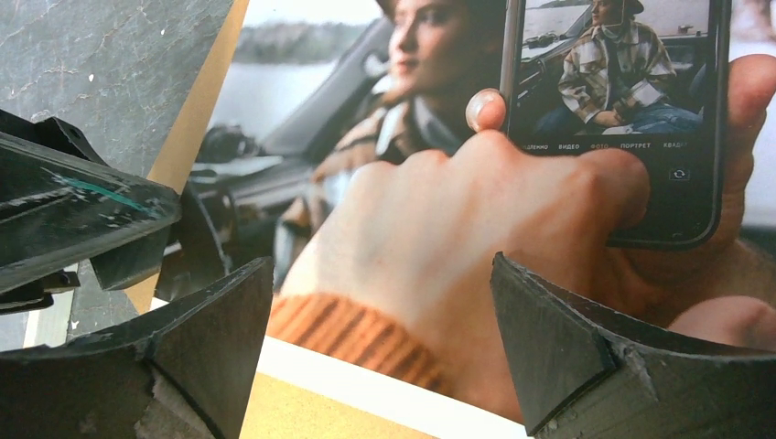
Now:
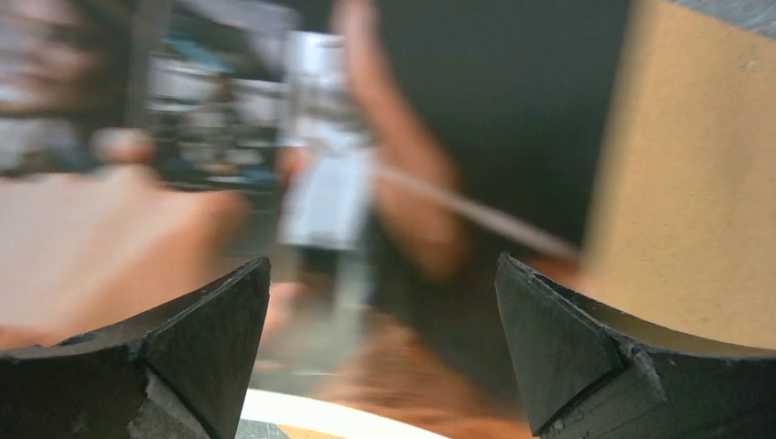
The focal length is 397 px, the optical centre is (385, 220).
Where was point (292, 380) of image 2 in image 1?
out of view
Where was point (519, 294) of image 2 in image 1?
on the gripper
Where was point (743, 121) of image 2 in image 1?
out of view
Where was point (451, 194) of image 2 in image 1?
hidden
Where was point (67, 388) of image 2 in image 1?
on the gripper
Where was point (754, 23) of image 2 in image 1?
out of view
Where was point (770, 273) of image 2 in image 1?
out of view
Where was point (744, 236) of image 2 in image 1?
out of view
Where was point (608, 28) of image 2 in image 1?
out of view
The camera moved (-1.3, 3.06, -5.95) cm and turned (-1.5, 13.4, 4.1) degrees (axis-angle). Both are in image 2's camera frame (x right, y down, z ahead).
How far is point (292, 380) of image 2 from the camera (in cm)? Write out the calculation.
Match in image 1: out of view, so can't triangulate
Depth: about 23.5 cm
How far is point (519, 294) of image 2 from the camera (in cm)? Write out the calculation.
Match in image 1: it moves with the camera, so can't triangulate
Depth: about 12.1 cm
